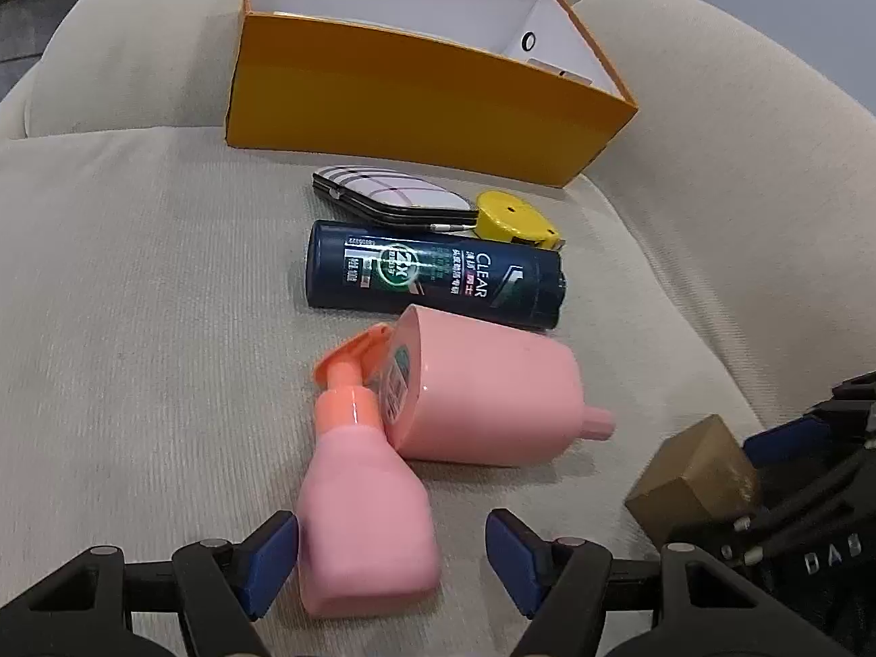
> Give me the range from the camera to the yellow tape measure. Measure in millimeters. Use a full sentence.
The scene depth at the yellow tape measure is 301 millimetres.
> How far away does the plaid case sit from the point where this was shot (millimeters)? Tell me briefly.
The plaid case sits 224 millimetres from the camera.
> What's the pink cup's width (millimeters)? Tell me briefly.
Edge to edge, the pink cup spans 56 millimetres.
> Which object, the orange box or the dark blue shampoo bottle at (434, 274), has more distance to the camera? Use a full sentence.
Ranking the orange box and the dark blue shampoo bottle at (434, 274) by depth, the farther comes out as the orange box.
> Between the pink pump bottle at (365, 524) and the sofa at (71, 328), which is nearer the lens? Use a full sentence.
Of the two, the sofa and the pink pump bottle at (365, 524), the one nearest the camera is the pink pump bottle.
